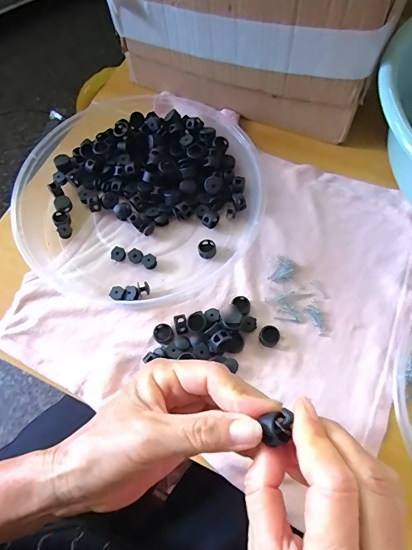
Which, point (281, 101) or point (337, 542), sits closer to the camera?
point (337, 542)

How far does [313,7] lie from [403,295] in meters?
0.246

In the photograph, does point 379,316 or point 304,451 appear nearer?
point 304,451

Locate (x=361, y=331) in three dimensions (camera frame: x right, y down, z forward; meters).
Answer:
(0.135, 0.049, 0.326)

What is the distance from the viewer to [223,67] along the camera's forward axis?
371 millimetres

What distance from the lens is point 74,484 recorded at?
0.688 ft

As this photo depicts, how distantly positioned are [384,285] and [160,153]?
25.0 cm

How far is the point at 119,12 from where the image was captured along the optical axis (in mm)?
370

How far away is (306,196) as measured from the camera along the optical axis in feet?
1.254

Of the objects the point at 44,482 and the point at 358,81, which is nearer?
the point at 44,482

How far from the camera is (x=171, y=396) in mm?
228

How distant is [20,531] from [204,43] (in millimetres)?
415

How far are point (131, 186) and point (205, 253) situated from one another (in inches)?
4.13

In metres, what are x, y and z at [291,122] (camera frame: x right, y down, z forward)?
(0.093, -0.165, 0.408)

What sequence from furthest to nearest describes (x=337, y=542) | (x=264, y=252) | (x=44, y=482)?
(x=264, y=252), (x=44, y=482), (x=337, y=542)

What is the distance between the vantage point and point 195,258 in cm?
36.2

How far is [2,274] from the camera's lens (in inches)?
14.61

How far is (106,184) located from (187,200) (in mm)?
87

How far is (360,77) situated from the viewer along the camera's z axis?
334 millimetres

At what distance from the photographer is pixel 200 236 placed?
0.372 m

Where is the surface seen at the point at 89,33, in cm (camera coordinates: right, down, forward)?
(-40.8, -84.8, 132.0)

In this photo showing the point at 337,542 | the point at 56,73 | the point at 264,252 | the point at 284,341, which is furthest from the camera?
the point at 56,73

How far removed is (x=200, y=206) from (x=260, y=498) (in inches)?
10.25
